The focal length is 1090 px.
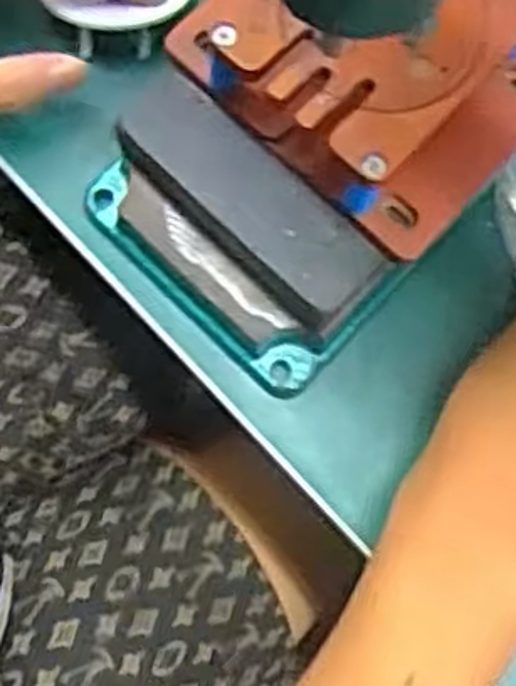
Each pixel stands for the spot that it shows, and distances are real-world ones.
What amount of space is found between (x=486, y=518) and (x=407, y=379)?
0.076 meters

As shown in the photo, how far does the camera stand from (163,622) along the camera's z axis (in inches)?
21.68

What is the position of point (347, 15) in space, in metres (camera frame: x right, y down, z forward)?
(0.020, -0.073, 0.237)

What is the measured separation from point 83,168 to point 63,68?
0.040 metres

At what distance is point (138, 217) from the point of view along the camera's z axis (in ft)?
1.276

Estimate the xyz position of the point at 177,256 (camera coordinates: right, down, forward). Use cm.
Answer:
(-2.9, -3.1, 38.6)

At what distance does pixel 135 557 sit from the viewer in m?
0.564

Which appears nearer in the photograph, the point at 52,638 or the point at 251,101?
the point at 251,101

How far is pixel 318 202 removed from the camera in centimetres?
35.6

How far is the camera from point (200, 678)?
558 millimetres

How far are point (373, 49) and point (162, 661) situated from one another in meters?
0.339

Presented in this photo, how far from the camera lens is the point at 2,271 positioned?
517 millimetres

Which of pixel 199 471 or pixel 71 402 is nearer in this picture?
pixel 71 402

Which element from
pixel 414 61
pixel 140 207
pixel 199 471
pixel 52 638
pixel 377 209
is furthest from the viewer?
pixel 199 471

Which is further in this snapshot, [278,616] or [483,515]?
[278,616]

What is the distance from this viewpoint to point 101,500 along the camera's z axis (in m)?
0.581

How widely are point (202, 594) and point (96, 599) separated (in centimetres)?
5.2

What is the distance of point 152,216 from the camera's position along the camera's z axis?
38.7cm

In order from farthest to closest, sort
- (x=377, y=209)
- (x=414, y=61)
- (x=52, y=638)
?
(x=52, y=638)
(x=377, y=209)
(x=414, y=61)

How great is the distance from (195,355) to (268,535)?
21.7 cm

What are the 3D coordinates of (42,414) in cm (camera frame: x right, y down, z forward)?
(-10.9, 3.5, 55.8)

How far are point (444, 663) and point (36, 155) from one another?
23.1cm

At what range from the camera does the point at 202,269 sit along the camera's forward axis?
0.383 meters
